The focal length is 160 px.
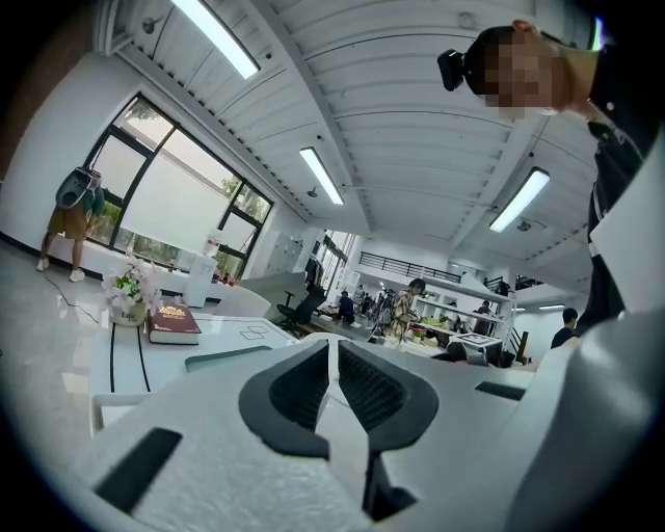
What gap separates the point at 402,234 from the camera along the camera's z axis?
3514mm

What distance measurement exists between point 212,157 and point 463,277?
29.275 ft

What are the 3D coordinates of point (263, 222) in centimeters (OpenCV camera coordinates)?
(-170.7, -102.3, 362.1)

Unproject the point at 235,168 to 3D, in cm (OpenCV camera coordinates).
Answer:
(-194.9, -191.6, 256.7)

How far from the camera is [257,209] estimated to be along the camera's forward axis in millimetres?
3414

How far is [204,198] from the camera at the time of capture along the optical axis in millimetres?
2309

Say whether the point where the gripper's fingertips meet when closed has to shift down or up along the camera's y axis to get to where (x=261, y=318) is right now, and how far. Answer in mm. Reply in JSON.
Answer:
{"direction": "down", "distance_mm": 279}

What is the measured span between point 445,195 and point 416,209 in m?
0.706

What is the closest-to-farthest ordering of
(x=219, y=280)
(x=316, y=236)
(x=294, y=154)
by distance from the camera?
(x=294, y=154) → (x=219, y=280) → (x=316, y=236)

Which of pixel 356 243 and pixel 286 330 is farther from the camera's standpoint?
pixel 356 243

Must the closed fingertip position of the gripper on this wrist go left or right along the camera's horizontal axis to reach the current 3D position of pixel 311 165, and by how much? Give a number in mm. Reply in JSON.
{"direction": "left", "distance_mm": 301}

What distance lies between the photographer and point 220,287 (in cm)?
260.4

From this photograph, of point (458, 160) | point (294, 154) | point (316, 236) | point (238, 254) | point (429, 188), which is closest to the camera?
point (458, 160)

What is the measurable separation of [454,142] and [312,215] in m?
3.815

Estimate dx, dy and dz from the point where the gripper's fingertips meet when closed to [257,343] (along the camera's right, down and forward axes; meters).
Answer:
(-0.327, 0.282, 0.477)

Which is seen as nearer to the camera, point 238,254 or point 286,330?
point 286,330

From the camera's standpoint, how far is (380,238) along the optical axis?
3.702 metres

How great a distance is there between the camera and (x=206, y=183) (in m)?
2.246

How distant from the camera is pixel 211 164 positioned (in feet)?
7.218

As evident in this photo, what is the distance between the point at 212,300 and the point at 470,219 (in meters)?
4.799

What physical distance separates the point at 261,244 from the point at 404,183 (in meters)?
3.081

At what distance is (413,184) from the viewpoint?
6.781ft

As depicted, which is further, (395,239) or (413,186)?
(395,239)

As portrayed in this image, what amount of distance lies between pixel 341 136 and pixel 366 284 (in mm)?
4159

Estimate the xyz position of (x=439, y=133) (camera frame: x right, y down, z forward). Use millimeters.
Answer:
(1119, -1381, 1176)

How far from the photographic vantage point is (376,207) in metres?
3.003

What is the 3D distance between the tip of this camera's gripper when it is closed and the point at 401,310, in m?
2.036
